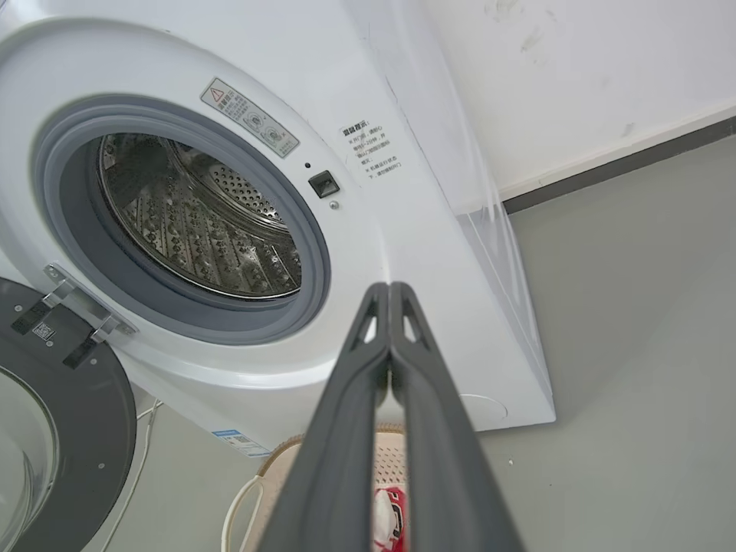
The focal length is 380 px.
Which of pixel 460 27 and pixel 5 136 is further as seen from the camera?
pixel 460 27

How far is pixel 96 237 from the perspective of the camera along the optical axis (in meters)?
0.498

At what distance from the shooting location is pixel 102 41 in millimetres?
294

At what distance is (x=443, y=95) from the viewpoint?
1.708 ft

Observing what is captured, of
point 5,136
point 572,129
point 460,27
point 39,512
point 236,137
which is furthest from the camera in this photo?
point 572,129

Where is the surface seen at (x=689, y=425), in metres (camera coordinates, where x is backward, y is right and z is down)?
(-0.458, 0.416, 0.195)

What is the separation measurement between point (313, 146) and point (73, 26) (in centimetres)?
20.3

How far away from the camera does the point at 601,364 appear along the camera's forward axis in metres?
0.579

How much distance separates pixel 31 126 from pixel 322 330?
36.9 centimetres

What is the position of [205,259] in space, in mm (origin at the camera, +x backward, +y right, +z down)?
(-719, -305, -32)

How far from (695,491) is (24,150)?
0.828m

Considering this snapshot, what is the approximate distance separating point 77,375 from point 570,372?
728 mm

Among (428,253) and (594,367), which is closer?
(428,253)

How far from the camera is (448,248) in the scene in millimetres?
353

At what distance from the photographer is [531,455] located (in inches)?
21.31

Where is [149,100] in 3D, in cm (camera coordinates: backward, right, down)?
(-32.4, -18.7, -15.1)

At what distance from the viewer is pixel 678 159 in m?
0.791

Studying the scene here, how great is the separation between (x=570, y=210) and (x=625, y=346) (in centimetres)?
40.7

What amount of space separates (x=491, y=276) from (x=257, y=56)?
292 mm

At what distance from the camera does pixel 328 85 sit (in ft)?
0.895

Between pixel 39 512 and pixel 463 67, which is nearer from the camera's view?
pixel 39 512

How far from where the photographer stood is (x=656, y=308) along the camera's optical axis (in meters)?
0.590

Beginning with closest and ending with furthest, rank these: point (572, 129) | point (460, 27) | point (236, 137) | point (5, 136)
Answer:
point (236, 137)
point (5, 136)
point (460, 27)
point (572, 129)
